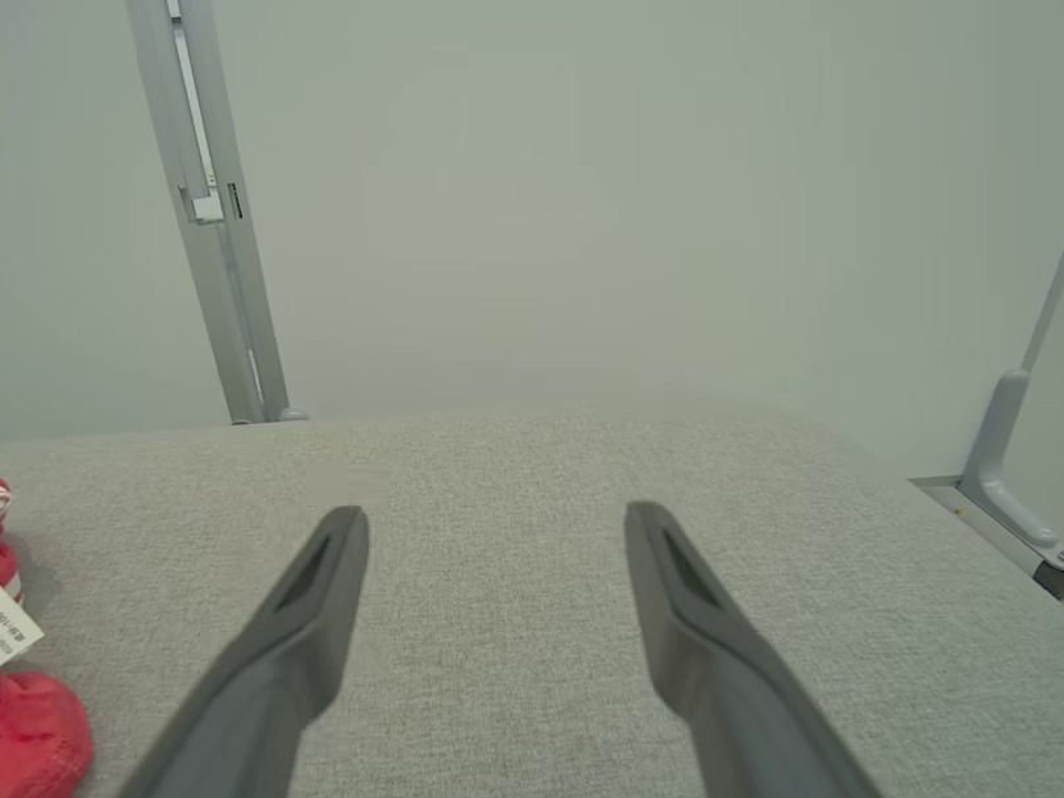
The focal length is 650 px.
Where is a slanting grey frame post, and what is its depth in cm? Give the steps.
Location: (219, 239)
Edge pixels: (177, 216), (246, 201)
Size in pixels = sqrt((246 - 177)**2 + (216 - 201)**2) = 71 px
Real size ~ 7.5 cm
Depth = focal length * real size / size in pixels = 650 * 7.5 / 71 = 68.7 cm
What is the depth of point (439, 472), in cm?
39.8
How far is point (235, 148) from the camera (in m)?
0.665
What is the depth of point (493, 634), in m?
0.276
